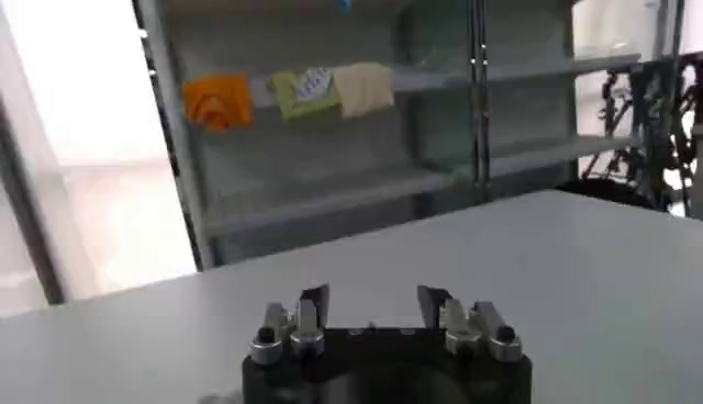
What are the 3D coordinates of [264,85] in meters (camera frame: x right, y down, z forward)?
(-0.276, -0.379, 1.128)

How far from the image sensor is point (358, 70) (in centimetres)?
116.9

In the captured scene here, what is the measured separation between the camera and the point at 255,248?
4.954 ft

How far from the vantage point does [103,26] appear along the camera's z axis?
1.39 meters

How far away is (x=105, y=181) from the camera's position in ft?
4.97

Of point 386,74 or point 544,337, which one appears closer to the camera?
point 544,337

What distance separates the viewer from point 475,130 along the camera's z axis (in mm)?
1220

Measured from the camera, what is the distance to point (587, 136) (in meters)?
1.82

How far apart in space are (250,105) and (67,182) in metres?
0.99

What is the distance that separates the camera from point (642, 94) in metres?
1.81

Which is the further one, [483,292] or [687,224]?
[687,224]

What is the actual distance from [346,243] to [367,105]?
65.9 centimetres

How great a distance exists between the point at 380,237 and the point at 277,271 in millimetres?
198

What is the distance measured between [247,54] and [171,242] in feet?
2.90

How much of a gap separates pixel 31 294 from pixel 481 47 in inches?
80.45

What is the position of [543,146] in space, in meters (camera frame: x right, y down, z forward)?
(0.903, -0.285, 1.708)

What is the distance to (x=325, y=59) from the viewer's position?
1.51m

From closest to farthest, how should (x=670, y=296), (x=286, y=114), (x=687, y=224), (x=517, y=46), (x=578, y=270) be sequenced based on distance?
(x=670, y=296) → (x=578, y=270) → (x=687, y=224) → (x=286, y=114) → (x=517, y=46)

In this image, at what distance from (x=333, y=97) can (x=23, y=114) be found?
1253 millimetres

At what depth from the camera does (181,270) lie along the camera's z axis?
165.6 cm

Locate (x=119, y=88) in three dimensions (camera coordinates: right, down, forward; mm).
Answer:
(-940, -476, 1447)

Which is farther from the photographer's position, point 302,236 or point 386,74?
point 302,236

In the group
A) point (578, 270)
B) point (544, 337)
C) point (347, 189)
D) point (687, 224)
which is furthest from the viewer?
point (347, 189)
